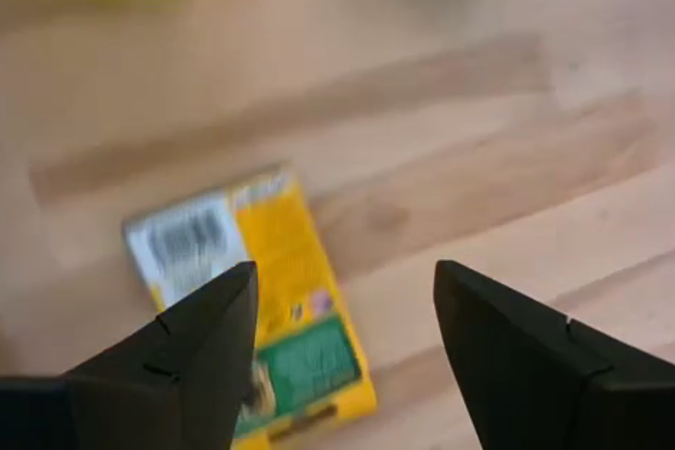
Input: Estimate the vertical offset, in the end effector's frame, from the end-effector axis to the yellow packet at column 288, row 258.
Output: 3.5 cm down
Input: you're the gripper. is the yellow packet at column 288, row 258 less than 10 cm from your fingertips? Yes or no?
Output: yes
